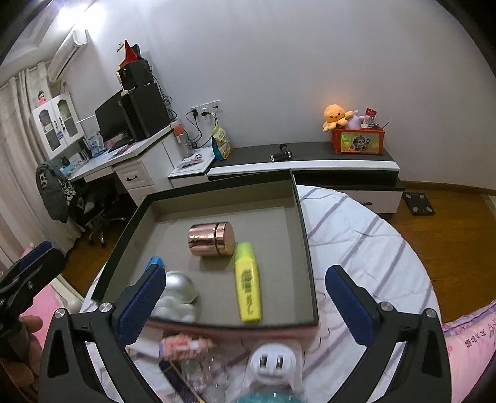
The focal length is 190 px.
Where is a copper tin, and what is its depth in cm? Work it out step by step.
Position in the image: (212, 239)
Edges: (210, 223), (212, 256)
Apparent size = sqrt((212 - 210)**2 + (256 - 223)**2) = 33 px
Physical size ~ 4.4 cm
Distance = focal length * physical size / apparent size = 190 * 4.4 / 33 = 25.3 cm
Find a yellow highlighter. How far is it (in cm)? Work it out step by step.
Position in the image: (246, 286)
Edges: (235, 283), (259, 281)
Apparent size = sqrt((259 - 235)**2 + (283 - 281)**2) = 24 px
Physical size ~ 2.7 cm
Distance = focal length * physical size / apparent size = 190 * 2.7 / 24 = 21.4 cm
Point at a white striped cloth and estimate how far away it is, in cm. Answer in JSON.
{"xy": [356, 236], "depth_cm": 22.9}
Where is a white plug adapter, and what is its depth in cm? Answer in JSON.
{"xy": [273, 364], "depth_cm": 10.9}
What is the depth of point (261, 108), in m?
1.137
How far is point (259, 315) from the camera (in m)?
0.178
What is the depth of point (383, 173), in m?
0.845
